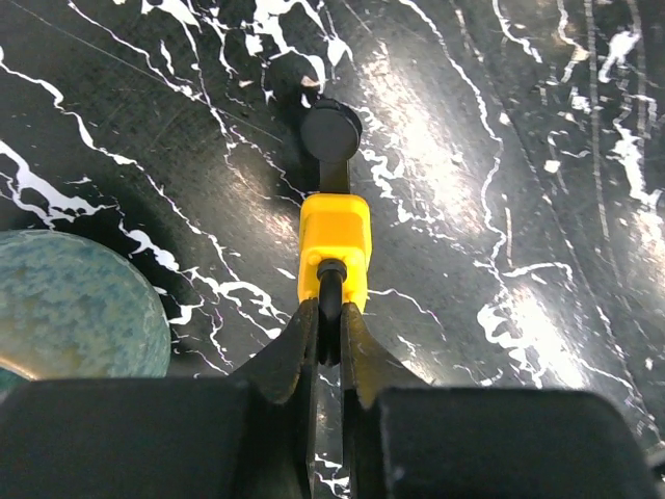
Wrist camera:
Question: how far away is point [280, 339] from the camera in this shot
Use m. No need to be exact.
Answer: The depth is 0.10m.

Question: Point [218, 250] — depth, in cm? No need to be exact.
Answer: Somewhere near 20cm.

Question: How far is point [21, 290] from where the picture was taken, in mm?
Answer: Maybe 138mm.

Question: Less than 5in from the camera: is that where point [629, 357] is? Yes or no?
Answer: no

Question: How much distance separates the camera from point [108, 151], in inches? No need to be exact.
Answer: It's 7in away.

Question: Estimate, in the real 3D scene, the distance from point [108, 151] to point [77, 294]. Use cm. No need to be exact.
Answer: Straight line: 7cm.

